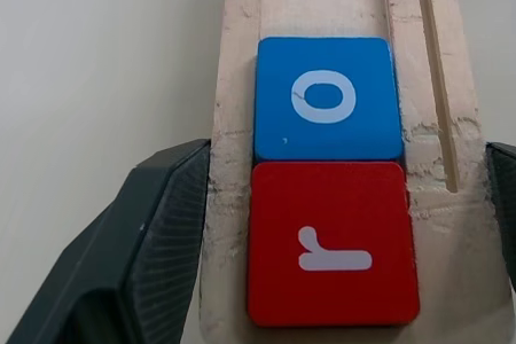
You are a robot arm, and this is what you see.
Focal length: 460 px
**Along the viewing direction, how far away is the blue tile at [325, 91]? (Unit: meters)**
0.098 m.

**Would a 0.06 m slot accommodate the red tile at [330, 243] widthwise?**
Yes.

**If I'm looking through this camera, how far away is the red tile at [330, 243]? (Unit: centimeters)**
8.4 cm.

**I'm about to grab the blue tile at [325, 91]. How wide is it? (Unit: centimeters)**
3.0 cm.

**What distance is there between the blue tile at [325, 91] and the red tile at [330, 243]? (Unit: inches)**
1.3 in.

